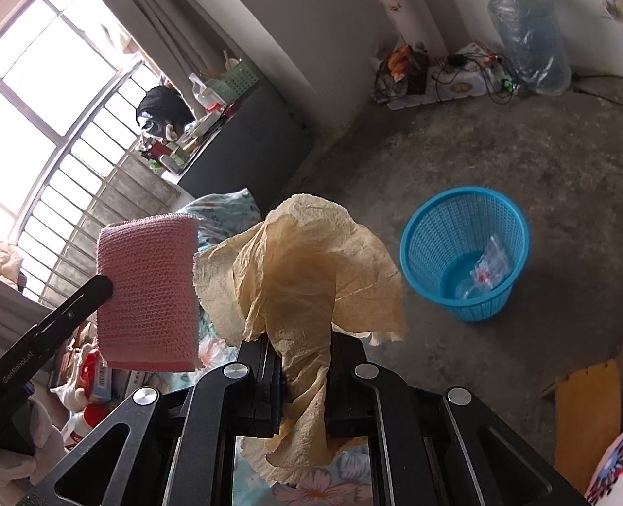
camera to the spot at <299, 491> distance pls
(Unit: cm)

18.8 cm.

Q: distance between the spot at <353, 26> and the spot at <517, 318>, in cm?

133.8 cm.

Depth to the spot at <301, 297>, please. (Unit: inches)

3.4 in.

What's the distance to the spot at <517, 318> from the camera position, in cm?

51.8 cm.

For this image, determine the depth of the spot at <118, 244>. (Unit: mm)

173 mm.

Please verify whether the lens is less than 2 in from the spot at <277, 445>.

No.

